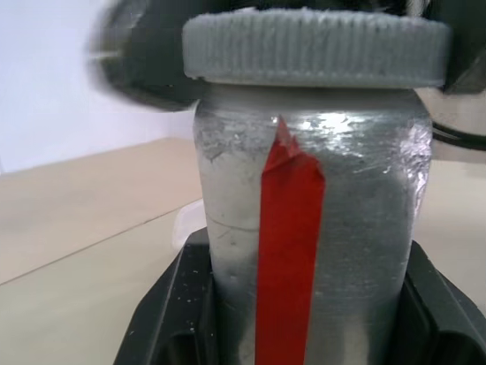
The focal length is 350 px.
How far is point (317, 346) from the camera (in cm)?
6.5
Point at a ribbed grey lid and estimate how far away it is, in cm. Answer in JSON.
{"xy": [342, 61], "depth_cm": 5.3}
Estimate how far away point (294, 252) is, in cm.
5.8
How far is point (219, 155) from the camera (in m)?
0.060
